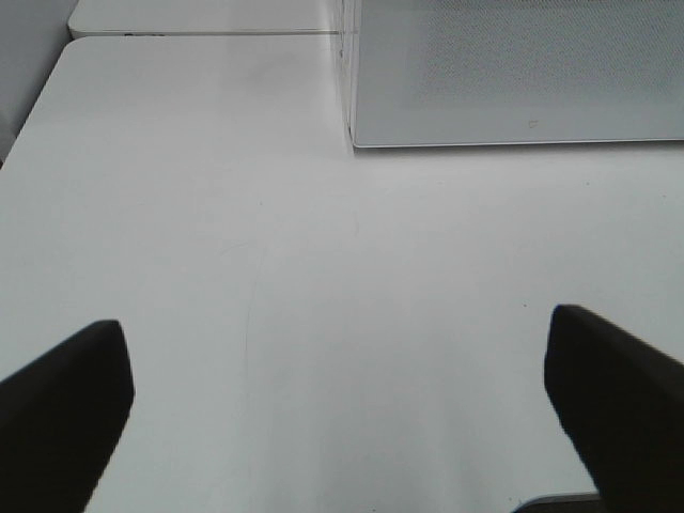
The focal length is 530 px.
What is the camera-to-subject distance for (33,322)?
41.4 centimetres

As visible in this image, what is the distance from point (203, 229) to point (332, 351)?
16.9 centimetres

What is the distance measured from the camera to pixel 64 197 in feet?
1.65

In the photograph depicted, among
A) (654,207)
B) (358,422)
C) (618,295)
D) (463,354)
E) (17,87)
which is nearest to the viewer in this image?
(358,422)

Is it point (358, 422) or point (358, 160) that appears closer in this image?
point (358, 422)

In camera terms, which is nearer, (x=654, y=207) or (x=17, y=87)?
(x=654, y=207)

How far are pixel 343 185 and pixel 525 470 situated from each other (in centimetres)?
28.9

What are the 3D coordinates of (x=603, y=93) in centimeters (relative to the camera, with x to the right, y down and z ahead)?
(24.9, -13.2, 50.3)

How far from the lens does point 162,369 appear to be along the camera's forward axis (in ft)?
1.28

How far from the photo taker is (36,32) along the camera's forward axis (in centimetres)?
62.1

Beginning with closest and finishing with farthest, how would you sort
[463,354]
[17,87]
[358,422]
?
[358,422] → [463,354] → [17,87]

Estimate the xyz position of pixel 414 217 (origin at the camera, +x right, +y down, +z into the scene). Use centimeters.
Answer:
(6.9, -1.5, 49.0)

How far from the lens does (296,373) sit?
15.28 inches

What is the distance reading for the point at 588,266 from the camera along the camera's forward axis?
0.46 m

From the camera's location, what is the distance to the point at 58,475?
9.3 centimetres

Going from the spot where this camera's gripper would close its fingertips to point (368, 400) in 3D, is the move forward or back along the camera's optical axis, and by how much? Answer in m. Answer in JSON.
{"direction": "forward", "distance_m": 0.255}

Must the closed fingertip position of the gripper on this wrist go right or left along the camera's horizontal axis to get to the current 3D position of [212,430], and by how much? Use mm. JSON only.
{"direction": "left", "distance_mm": 87}

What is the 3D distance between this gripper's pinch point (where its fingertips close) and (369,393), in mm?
272

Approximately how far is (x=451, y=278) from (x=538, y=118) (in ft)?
0.64

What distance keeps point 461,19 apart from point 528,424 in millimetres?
316

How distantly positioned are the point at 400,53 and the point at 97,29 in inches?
17.93

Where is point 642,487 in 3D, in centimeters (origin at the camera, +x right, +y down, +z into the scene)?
(5.1, 4.3, 9.0)

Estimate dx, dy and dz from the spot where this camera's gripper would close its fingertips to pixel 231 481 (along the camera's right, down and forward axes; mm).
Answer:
(-69, 127, 219)

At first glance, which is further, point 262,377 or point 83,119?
point 83,119

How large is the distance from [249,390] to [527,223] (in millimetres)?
287

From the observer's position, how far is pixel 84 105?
59.4 centimetres

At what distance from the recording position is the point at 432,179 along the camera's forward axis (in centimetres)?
52.4
